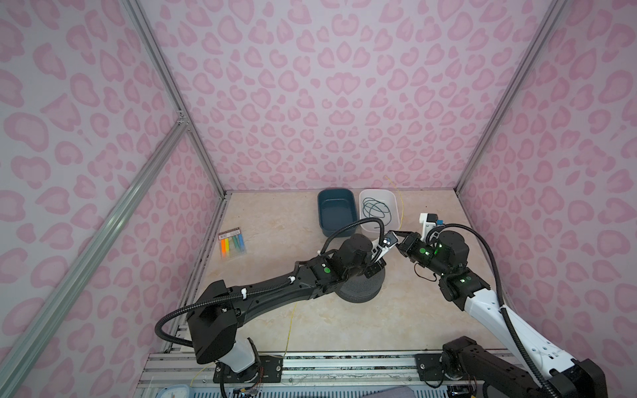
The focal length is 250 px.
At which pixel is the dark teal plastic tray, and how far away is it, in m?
(338, 207), 1.171 m
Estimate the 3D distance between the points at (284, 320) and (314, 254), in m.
0.272
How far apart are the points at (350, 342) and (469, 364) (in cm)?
33.6
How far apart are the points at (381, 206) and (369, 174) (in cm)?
17.1
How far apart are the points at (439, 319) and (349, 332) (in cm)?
31.2
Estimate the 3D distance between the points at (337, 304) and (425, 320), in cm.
30.4
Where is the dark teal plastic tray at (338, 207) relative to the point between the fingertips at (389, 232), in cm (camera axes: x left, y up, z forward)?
14.1, 8.6, 40.1
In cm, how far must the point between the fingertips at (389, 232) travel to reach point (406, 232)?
6.0
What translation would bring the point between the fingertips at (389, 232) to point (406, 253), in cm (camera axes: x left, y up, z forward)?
-2.3, -5.1, -9.6
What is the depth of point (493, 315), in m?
0.503
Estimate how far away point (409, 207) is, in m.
1.175
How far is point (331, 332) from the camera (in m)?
0.820
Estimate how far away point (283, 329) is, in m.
0.831
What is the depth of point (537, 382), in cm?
43.1
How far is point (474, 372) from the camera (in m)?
0.601
